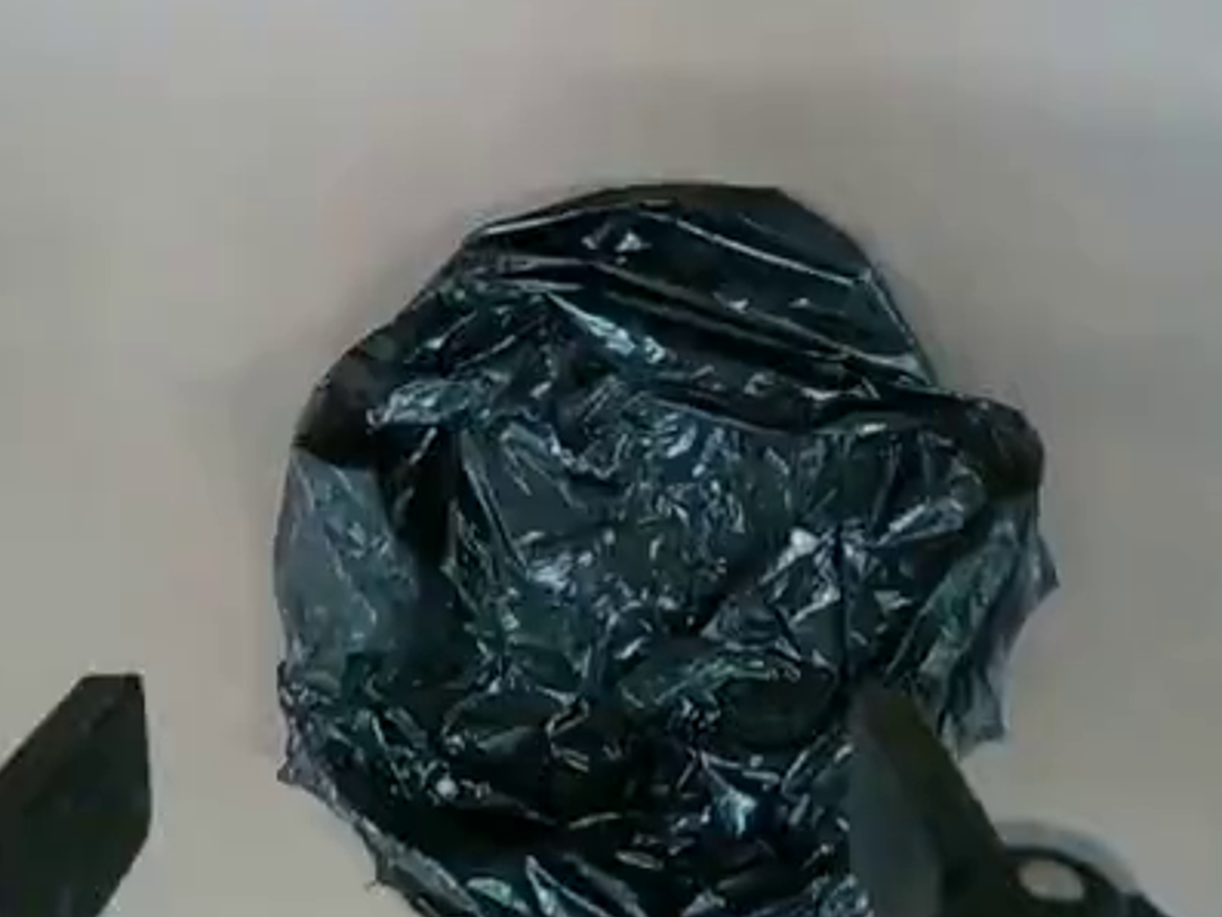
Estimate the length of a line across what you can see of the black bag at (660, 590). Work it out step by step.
Physical span ≈ 33.3 cm
Edge pixels: (376, 865), (916, 344)
Span in pixels = √((916 − 376)² + (865 − 344)²) = 750 px
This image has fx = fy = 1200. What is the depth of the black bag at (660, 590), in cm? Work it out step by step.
Depth = focal length × physical span / span in pixels = 1200 × 33.3 / 750 = 53.3 cm
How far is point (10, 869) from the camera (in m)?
0.108
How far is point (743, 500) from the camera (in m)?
0.534
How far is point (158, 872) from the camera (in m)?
0.601
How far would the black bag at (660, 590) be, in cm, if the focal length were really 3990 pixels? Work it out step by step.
Depth = focal length × physical span / span in pixels = 3990 × 33.3 / 750 = 177.2 cm
